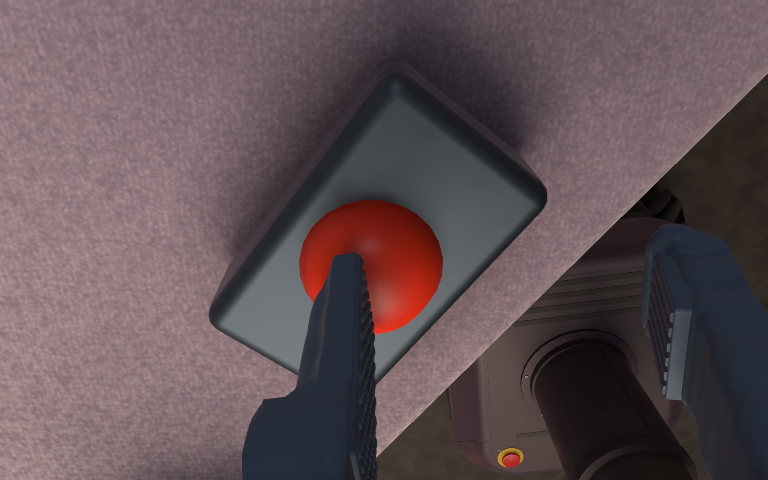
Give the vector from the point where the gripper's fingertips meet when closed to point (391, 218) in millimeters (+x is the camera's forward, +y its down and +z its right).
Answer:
(3, -27, 8)

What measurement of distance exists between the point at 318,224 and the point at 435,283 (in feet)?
0.162

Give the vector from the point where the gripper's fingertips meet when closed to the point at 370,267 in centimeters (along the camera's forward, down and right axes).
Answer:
(-0.4, -1.0, 0.0)

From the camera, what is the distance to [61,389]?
0.306 meters

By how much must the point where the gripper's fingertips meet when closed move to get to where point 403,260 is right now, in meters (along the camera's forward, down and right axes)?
(-0.002, -0.012, 0.012)

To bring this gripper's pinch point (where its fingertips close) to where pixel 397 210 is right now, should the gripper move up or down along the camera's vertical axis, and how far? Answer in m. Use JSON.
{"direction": "up", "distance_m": 0.030}

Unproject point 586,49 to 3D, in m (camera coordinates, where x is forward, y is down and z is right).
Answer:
(0.238, -0.079, 0.084)

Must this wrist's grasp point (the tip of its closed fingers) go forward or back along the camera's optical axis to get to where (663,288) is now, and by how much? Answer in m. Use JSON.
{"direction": "back", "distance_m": 0.043}

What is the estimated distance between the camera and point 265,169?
0.256m

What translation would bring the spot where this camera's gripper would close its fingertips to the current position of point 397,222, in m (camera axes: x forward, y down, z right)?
(0.002, -0.026, 0.010)

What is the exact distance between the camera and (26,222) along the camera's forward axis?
264 mm

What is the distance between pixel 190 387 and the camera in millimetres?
308

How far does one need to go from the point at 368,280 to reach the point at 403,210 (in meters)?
0.030

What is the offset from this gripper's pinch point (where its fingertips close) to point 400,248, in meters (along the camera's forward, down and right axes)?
(-0.002, -0.017, 0.011)

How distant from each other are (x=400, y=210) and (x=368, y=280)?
2.9 centimetres

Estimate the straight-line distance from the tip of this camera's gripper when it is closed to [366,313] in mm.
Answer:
25

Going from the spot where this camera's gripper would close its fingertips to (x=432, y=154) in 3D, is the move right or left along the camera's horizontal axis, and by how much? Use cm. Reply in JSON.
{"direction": "right", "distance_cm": 2.2}

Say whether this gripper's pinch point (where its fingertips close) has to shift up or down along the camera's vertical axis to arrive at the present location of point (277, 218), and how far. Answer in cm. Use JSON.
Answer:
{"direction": "up", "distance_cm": 2.8}

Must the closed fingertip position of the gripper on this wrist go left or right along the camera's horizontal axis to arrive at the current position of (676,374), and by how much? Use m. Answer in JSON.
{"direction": "right", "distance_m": 0.085}

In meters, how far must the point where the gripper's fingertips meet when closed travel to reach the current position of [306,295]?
0.036
